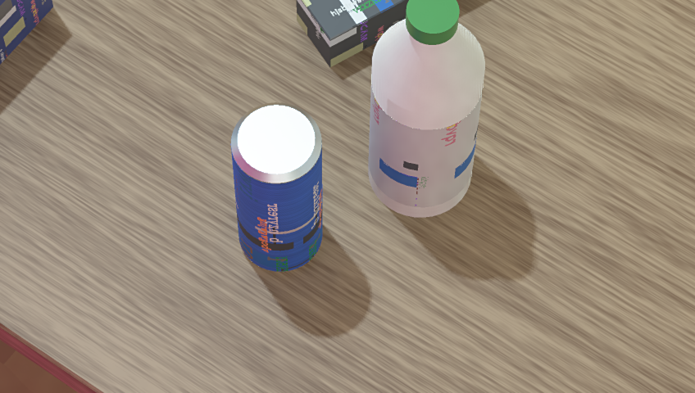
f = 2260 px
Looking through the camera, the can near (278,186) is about 1.31 m away.
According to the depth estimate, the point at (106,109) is 1.47 m from the camera.
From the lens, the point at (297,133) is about 1.32 m away.
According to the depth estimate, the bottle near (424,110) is 1.31 m from the camera.
